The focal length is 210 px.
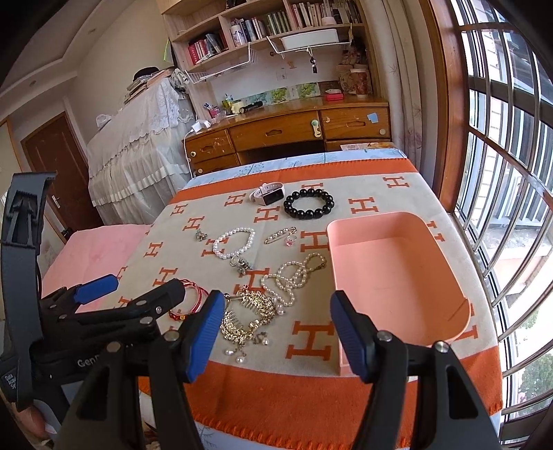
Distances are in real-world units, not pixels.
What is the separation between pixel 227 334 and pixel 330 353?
12.1 cm

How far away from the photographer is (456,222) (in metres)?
0.660

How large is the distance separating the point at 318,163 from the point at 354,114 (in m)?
0.554

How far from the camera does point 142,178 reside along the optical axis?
1278mm

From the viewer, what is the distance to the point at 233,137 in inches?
41.75

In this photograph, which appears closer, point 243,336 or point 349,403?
point 349,403

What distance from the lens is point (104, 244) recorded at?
829 mm

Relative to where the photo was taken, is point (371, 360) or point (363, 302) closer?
point (371, 360)

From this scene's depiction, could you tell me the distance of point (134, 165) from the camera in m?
1.234

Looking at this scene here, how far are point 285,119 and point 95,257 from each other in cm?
118.0

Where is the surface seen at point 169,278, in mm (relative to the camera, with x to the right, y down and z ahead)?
(-190, 69, 333)

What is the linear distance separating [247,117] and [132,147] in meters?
0.944

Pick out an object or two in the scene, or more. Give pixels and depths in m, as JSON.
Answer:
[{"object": "comb", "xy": [247, 317], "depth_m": 0.244}, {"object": "empty pink box", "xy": [391, 273], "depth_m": 0.231}]

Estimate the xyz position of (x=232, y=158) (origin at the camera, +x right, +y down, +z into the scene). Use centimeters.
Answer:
(-26.1, -46.6, 115.7)

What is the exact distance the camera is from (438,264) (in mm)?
185

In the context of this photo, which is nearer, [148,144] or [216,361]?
[216,361]

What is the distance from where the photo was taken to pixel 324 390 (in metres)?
0.160

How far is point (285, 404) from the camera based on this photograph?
15.8cm
